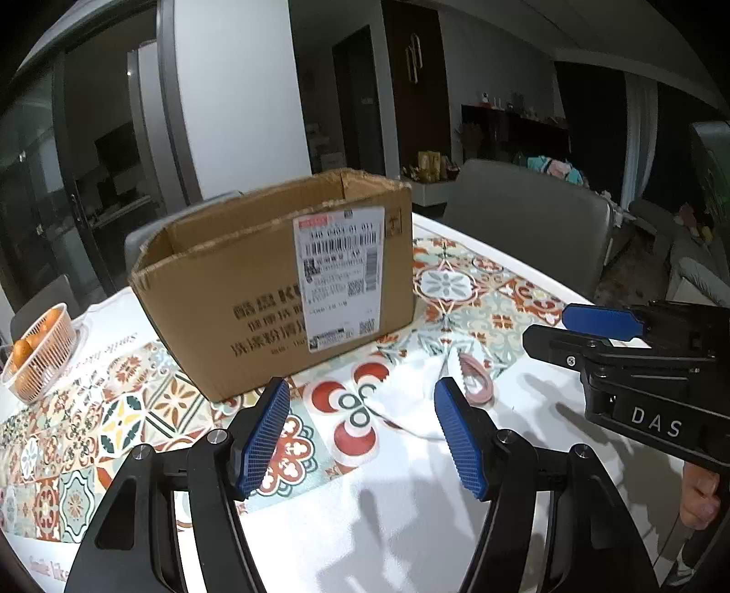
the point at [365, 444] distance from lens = 8.0 in
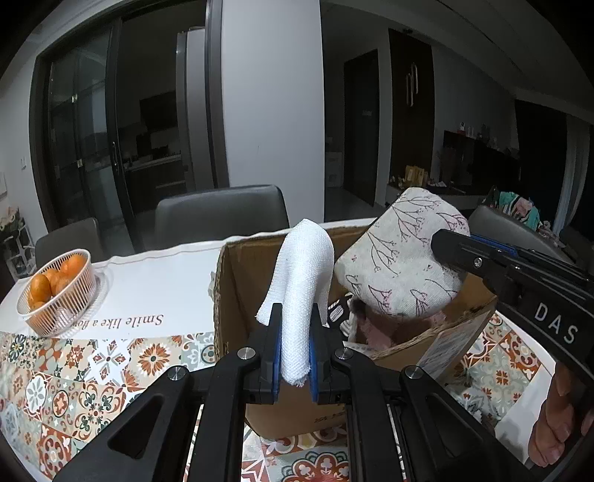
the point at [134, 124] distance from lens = 93.5 in
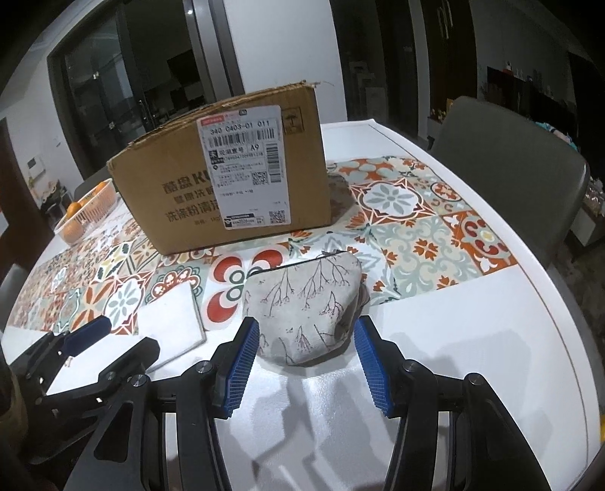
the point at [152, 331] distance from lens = 7.5 in
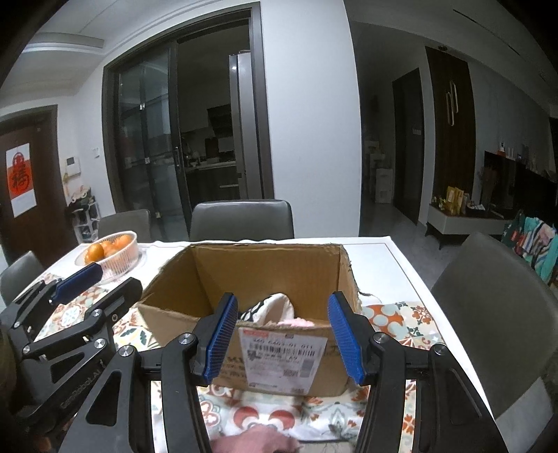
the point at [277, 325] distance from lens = 6.3 in
